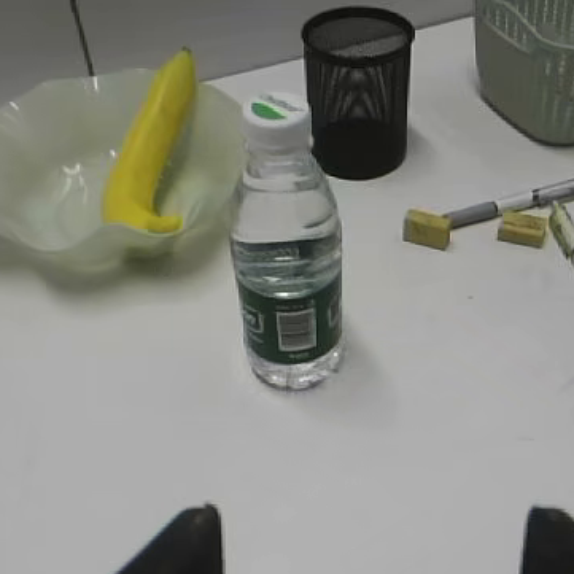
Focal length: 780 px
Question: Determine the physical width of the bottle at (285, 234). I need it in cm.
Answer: Approx. 6 cm.

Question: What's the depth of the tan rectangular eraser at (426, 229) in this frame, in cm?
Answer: Approx. 54 cm.

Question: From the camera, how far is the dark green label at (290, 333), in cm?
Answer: Approx. 42 cm.

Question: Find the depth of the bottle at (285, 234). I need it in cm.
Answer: Approx. 38 cm.

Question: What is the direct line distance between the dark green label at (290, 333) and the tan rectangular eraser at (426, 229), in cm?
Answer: Approx. 16 cm.

